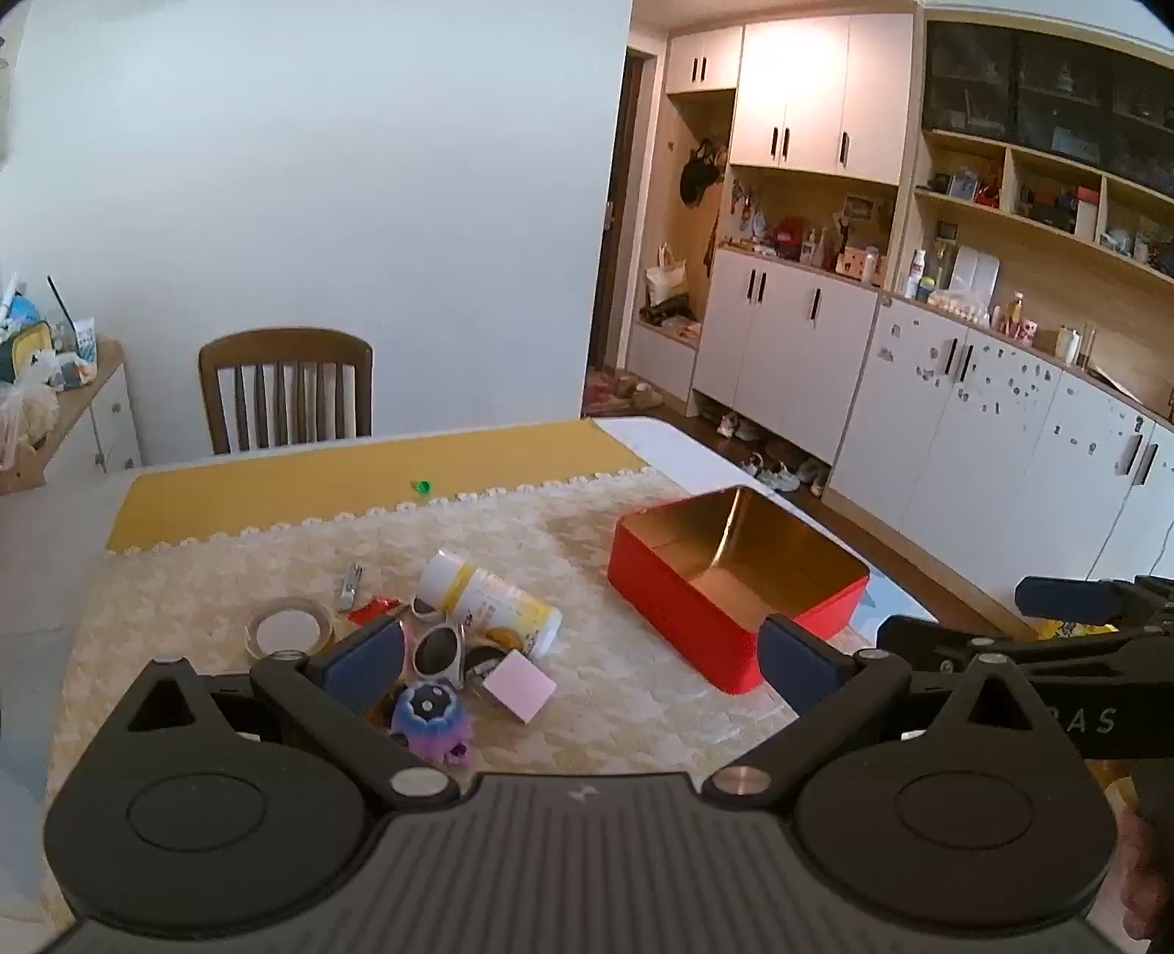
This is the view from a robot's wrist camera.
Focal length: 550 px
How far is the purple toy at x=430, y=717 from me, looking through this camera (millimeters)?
~298 millimeters

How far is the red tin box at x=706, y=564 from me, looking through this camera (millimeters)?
~569 millimeters

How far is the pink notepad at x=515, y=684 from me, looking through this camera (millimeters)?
~363 millimeters

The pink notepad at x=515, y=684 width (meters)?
~0.042 meters

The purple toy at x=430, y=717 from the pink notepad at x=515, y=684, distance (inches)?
~3.1 inches

